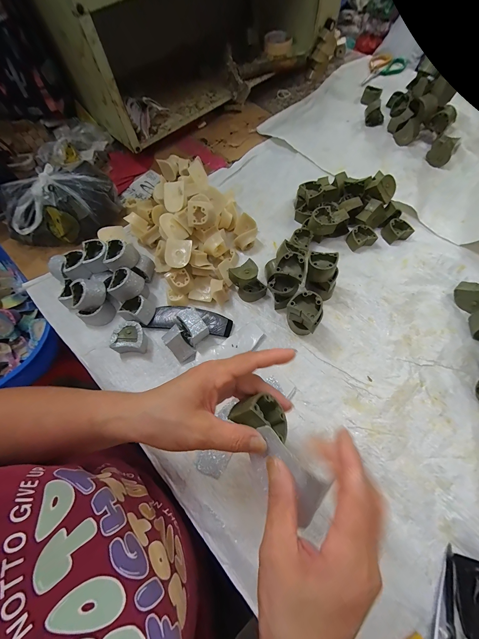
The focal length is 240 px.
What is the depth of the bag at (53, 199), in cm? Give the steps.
Opposite edges: (0, 203), (121, 203)
Actual span across the view ~ 23.9 cm
Span in pixels = 121 - 0 = 121 px
Depth = focal length * actual span / span in pixels = 240 * 23.9 / 121 = 47.4 cm
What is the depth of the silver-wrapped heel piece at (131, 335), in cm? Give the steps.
Opposite edges: (110, 340), (148, 340)
Actual span across the view ~ 6.3 cm
Span in pixels = 148 - 110 = 38 px
Depth = focal length * actual span / span in pixels = 240 * 6.3 / 38 = 39.8 cm
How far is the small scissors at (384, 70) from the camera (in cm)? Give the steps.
Opposite edges: (362, 81), (406, 65)
Actual span across the view ~ 14.3 cm
Span in pixels = sqrt((406 - 362)**2 + (81 - 65)**2) = 47 px
Depth = focal length * actual span / span in pixels = 240 * 14.3 / 47 = 73.0 cm
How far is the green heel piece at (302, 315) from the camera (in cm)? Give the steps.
Opposite edges: (305, 289), (305, 335)
Actual span across the view ~ 7.1 cm
Span in pixels = 335 - 289 = 46 px
Depth = focal length * actual span / span in pixels = 240 * 7.1 / 46 = 37.0 cm
